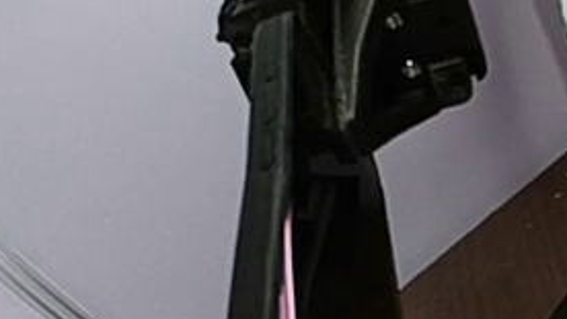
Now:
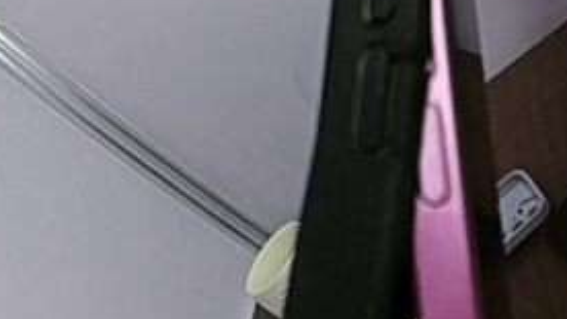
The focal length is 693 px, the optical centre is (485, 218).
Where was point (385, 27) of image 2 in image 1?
moved
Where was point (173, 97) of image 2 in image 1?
[123, 283]
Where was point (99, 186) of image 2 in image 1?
out of view
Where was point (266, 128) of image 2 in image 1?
[213, 315]
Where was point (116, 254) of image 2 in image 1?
out of view
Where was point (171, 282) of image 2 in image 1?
out of view
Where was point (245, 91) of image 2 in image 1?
[192, 279]
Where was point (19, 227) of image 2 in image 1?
out of view
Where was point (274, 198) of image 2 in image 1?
out of view
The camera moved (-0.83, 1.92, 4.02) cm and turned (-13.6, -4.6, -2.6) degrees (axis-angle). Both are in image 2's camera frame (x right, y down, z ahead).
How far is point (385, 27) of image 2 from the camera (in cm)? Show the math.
Match in image 1: it moved, so can't triangulate
Depth ≈ 7.9 cm
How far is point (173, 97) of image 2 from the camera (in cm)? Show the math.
Match in image 1: (123, 283)
Lens distortion: too large to triangulate
Depth ≈ 84.6 cm
